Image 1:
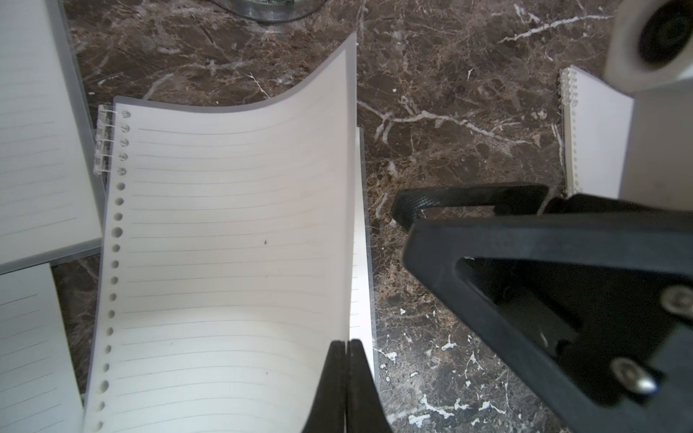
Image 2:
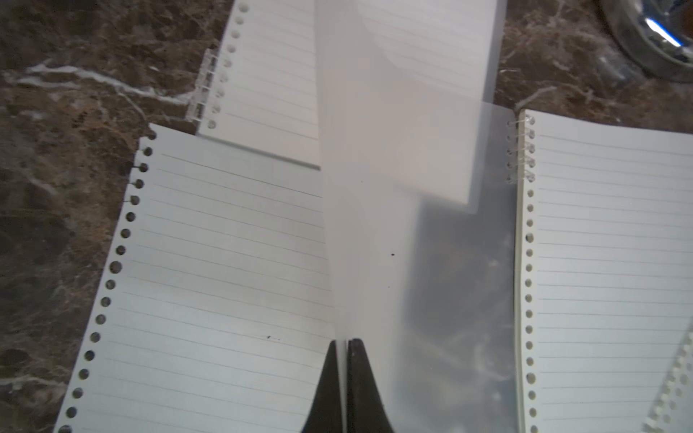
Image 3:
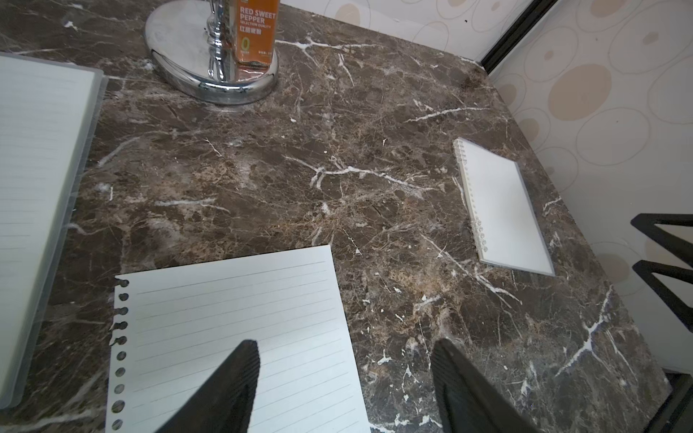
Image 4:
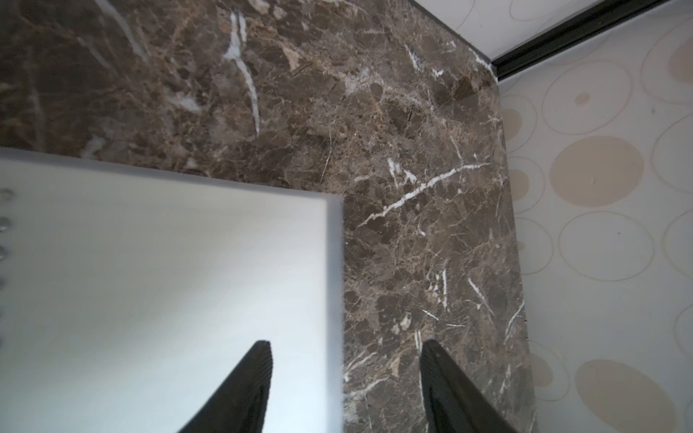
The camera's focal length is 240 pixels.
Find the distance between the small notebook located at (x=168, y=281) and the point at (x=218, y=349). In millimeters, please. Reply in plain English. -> approx 42 mm
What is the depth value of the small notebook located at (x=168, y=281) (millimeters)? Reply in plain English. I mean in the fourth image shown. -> It's about 118 mm away.
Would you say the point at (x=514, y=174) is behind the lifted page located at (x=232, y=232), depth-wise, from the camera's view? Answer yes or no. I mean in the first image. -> yes
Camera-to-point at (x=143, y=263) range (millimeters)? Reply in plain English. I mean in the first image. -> That's 161 mm.
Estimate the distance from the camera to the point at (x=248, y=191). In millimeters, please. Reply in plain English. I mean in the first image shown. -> Around 187 mm.
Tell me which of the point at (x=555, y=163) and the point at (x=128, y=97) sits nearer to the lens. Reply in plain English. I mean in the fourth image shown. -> Should be the point at (x=128, y=97).
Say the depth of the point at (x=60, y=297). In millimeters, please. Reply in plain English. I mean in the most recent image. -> 97 mm from the camera.
